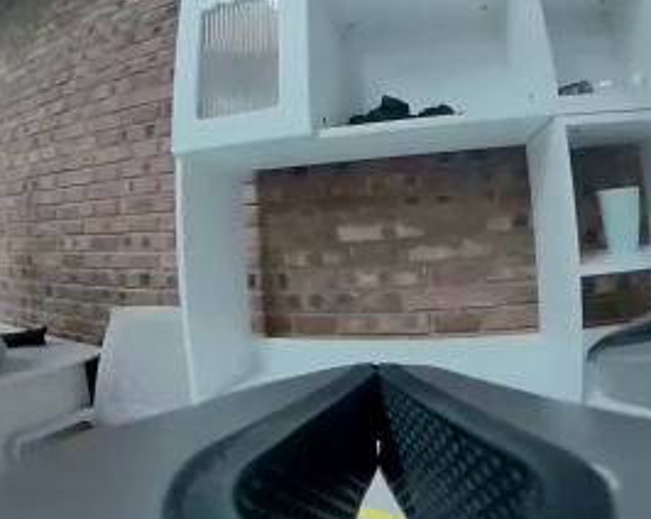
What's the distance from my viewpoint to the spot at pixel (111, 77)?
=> Close to 1.179 meters.
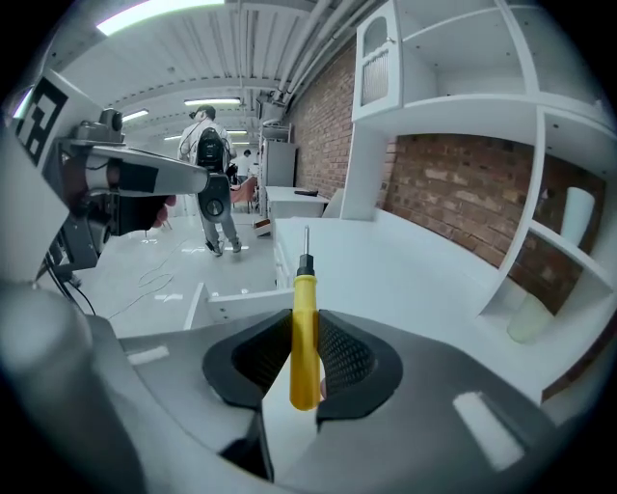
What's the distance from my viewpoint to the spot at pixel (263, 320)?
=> Close to 0.091 meters.
